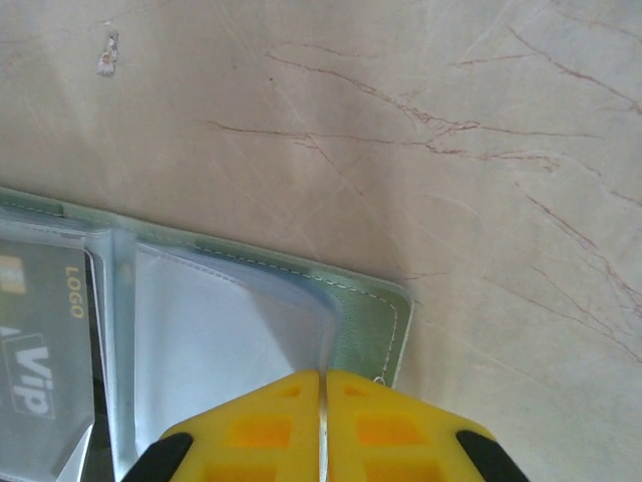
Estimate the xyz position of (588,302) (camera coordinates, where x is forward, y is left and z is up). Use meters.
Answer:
(0.086, -0.060, -0.013)

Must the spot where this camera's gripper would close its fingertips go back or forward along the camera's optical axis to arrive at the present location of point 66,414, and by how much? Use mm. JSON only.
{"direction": "forward", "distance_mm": 28}

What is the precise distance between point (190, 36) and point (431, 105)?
0.059 m

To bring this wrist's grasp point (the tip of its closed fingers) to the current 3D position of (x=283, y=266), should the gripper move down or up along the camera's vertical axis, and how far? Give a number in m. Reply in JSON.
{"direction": "up", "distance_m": 0.029}

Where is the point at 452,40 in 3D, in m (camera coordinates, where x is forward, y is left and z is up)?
(0.079, -0.028, 0.041)

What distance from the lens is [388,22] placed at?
3.21 inches

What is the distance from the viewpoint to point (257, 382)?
0.345ft

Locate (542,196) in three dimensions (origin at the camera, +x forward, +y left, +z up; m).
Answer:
(0.083, -0.048, 0.010)

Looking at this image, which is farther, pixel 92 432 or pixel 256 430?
pixel 92 432

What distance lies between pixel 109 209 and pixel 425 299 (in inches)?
3.56

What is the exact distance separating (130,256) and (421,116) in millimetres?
84

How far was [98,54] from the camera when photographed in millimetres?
101

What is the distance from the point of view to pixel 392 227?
0.093m

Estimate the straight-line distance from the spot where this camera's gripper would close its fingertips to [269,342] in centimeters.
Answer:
1.9

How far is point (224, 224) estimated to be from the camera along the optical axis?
10.4 centimetres

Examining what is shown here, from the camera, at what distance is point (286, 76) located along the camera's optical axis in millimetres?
90

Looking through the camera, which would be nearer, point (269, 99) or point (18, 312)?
point (269, 99)

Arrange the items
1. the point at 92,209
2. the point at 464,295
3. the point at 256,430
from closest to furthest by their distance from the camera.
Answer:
1. the point at 256,430
2. the point at 464,295
3. the point at 92,209

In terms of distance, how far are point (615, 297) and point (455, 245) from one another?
3.5 cm

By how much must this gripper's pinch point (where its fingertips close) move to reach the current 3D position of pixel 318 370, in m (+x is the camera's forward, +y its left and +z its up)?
(0.008, 0.001, 0.003)

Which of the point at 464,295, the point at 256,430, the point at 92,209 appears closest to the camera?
the point at 256,430

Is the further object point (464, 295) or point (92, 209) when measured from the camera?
point (92, 209)

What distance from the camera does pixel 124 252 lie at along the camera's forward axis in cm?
10.9

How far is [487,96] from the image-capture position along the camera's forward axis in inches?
3.17

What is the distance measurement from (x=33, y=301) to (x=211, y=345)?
0.181 ft

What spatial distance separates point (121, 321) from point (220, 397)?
0.035 meters

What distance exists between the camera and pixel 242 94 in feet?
0.307
